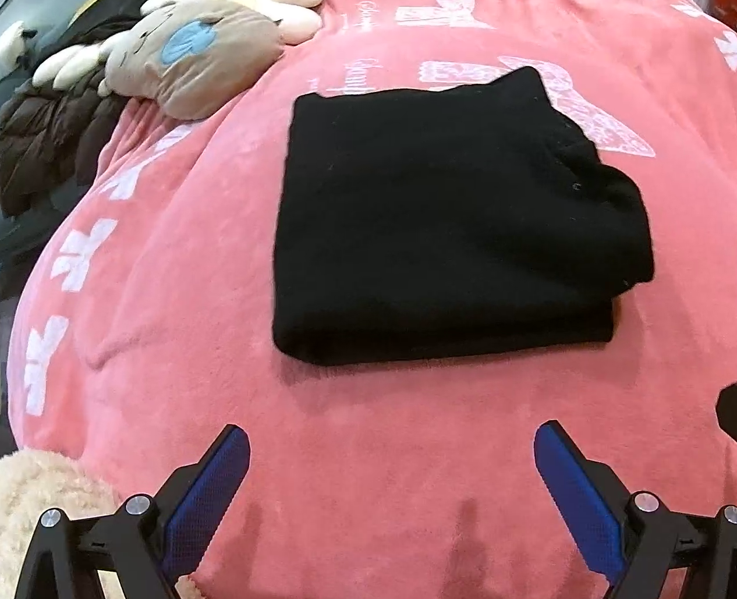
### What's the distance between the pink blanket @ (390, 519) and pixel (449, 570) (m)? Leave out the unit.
0.037

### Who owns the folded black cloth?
Can't tell from the photo.

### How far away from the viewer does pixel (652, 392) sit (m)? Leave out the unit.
0.146

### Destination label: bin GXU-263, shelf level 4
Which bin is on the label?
The label gives bin GXU-263.

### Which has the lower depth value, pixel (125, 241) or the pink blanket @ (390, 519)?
pink blanket @ (390, 519)

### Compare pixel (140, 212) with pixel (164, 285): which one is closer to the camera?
pixel (164, 285)

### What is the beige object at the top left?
A plush toy.

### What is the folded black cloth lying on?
The folded black cloth is lying on a pink blanket with white bow prints.

